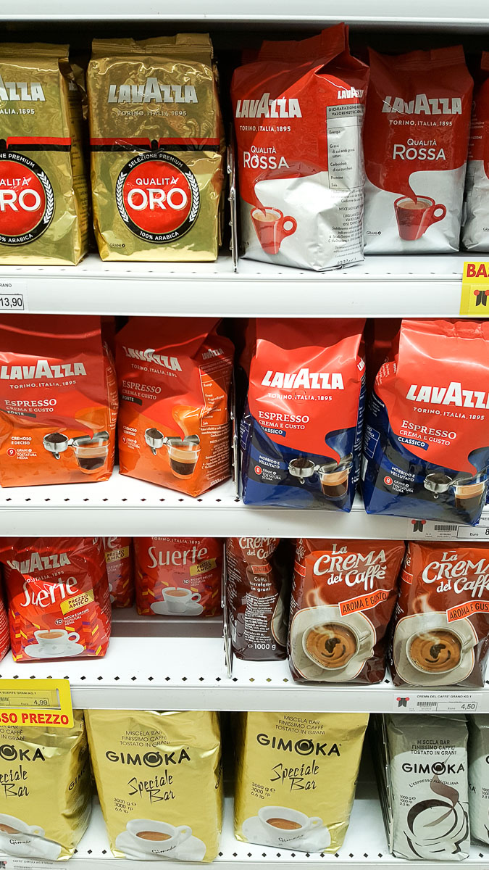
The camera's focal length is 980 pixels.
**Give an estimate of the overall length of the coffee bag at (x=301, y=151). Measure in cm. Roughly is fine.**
29 cm.

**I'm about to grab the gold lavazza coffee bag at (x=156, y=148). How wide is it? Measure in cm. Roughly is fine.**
17 cm.

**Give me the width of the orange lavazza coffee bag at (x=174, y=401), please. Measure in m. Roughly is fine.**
0.15 m.

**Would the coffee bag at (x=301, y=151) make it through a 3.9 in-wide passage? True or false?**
False.

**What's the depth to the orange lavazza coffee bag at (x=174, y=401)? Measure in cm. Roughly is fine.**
140 cm.

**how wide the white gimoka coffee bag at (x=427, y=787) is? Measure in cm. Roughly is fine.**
12 cm.

